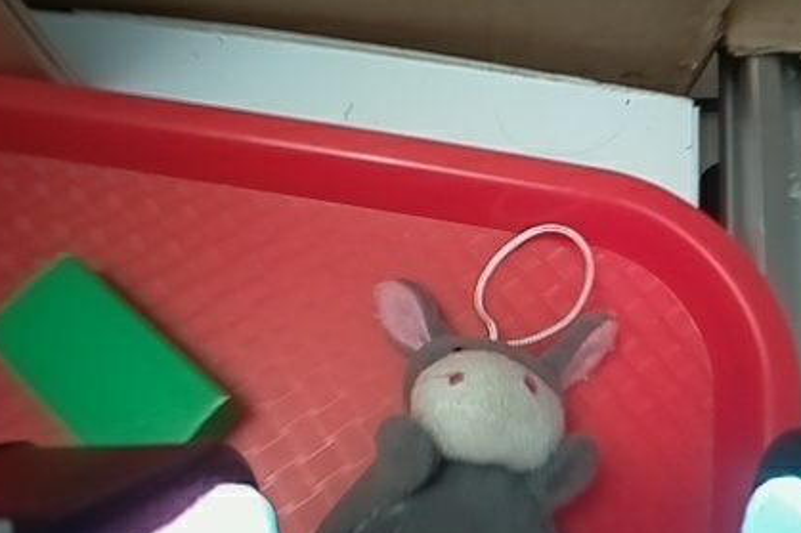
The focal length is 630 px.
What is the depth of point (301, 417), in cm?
15.9
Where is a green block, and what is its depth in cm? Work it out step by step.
Pixel: (123, 386)
Endpoints: (60, 416), (146, 321)
Apparent size = √((146 − 60)² + (416 − 321)²) = 128 px
True size ≈ 2.9 cm
Depth = focal length × true size ÷ apparent size = 630 × 2.9 ÷ 128 = 14.3 cm
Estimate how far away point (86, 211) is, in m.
0.179
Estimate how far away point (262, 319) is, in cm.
16.9
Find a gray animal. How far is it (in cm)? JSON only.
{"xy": [467, 482], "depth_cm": 13.0}
